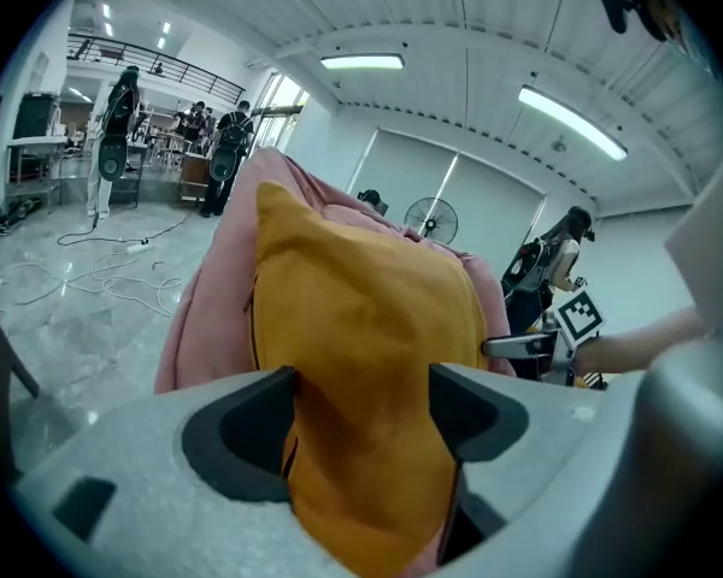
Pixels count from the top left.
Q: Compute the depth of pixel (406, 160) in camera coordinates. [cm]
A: 299.9 cm.
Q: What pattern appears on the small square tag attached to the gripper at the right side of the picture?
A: The tag bears a black-and-white pattern of blocky squares, resembling a fiducial marker.
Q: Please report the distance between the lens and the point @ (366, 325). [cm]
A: 11.6 cm.
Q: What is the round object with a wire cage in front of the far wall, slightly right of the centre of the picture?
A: An electric fan
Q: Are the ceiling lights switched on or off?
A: Switched on
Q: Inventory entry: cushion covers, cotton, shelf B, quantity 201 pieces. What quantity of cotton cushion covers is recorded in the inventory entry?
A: 201 pieces
